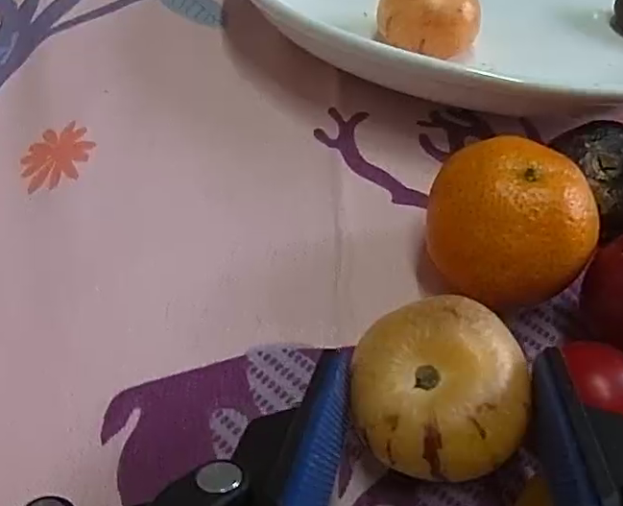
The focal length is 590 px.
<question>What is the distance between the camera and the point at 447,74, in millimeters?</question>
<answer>~173 millimeters</answer>
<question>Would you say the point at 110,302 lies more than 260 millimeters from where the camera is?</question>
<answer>no</answer>
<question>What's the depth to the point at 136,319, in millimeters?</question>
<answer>~163 millimeters</answer>
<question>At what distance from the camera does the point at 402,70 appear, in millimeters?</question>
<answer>~180 millimeters</answer>
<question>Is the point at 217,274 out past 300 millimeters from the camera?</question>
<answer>no</answer>
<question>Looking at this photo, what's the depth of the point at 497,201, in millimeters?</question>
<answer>~136 millimeters</answer>
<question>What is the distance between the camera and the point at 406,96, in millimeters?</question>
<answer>~220 millimeters</answer>
